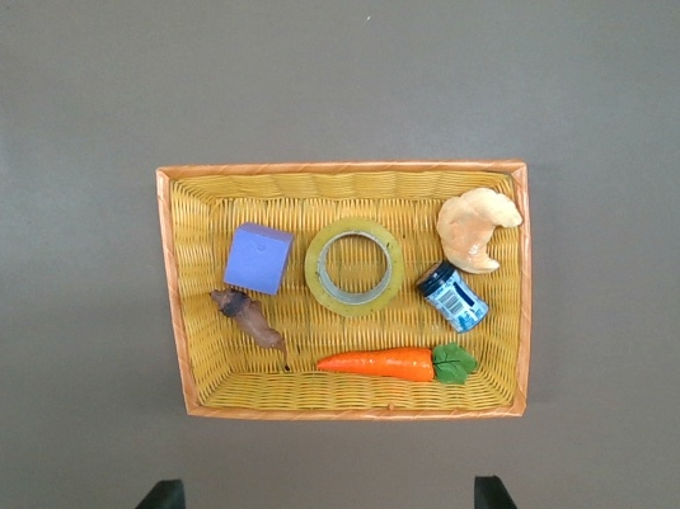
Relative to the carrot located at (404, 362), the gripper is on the left.
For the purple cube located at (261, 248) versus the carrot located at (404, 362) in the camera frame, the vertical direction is up.
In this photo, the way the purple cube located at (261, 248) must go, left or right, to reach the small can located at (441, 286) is right.
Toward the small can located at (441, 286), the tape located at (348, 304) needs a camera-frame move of 4.1 inches to the right, 0.8 inches up and 0.2 inches back.
